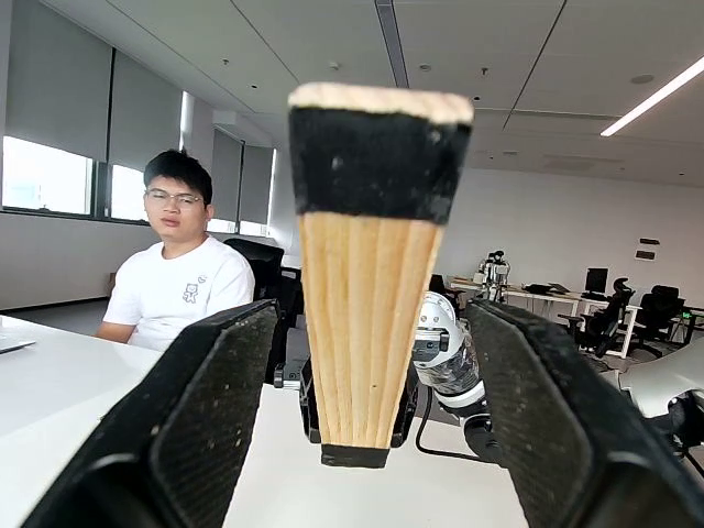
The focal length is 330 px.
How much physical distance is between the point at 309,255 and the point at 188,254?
3.748 ft

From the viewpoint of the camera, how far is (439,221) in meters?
0.067

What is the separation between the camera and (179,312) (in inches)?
41.61

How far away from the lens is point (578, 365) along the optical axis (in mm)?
61

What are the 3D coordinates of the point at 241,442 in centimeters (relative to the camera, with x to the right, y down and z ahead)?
(-2.8, 3.6, 7.7)

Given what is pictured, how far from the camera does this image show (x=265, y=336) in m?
0.094

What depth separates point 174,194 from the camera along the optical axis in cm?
99.0

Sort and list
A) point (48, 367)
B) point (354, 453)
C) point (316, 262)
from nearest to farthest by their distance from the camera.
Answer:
point (316, 262)
point (354, 453)
point (48, 367)

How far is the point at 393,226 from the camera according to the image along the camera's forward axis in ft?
0.217

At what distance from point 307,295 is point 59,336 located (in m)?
1.139

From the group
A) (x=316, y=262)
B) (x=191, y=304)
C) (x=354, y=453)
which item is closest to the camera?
(x=316, y=262)

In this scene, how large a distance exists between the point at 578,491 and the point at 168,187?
3.792 feet

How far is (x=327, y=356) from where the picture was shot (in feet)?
0.295

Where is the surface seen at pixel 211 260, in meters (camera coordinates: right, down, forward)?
(-0.493, -0.084, 1.081)

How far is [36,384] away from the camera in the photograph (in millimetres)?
641

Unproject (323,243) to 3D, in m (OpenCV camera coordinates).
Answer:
(-0.008, -0.009, 0.068)

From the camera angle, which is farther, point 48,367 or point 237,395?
point 48,367

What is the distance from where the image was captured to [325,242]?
6.8 cm

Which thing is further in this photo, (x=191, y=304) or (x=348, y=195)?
(x=191, y=304)

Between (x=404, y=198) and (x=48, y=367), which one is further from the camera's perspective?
(x=48, y=367)

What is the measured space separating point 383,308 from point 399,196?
0.027 m

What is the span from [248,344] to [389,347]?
3.6 centimetres

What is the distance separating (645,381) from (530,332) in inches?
13.03
